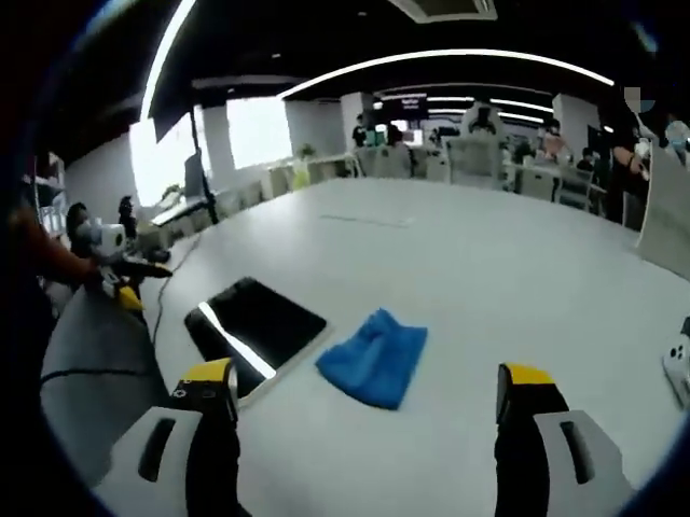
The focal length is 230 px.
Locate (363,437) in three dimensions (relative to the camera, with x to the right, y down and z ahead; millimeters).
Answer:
(6, 152, 157)

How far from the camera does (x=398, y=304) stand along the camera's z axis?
12.21 inches

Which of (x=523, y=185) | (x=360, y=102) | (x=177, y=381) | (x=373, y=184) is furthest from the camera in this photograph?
(x=360, y=102)

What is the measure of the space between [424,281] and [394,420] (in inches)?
8.87

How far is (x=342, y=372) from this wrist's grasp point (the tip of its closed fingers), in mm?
100

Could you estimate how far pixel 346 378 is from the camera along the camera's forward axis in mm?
202

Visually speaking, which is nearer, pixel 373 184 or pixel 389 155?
pixel 373 184

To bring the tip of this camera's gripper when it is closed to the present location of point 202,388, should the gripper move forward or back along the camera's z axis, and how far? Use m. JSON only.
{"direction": "back", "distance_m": 0.059}

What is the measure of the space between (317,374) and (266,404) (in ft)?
0.216

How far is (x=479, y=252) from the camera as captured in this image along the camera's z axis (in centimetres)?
40.9

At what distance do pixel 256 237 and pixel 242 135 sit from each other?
16.183 feet

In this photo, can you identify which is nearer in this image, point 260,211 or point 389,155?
point 260,211

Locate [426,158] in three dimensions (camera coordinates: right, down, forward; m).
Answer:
(0.957, -1.446, 2.782)

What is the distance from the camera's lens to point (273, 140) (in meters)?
4.546

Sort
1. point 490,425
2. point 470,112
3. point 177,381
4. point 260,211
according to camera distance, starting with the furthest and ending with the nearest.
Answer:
point 470,112 > point 260,211 > point 177,381 > point 490,425

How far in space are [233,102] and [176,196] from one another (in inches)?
134.97

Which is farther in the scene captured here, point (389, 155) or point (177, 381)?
point (389, 155)

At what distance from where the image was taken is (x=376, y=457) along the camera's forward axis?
0.139m

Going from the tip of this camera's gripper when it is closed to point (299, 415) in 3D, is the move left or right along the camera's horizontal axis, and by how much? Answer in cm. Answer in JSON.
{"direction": "left", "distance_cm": 6.7}

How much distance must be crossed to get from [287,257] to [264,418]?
341 millimetres

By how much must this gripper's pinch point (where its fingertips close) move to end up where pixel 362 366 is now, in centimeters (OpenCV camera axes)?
(-0.5, 4.8, 8.5)

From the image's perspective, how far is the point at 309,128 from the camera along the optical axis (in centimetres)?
507.4

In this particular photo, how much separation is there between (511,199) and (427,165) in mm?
2114

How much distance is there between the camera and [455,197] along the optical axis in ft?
2.523

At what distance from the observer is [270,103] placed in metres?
4.160

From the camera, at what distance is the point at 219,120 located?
349.4 centimetres

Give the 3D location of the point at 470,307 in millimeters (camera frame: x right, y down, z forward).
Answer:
(158, 60, 285)
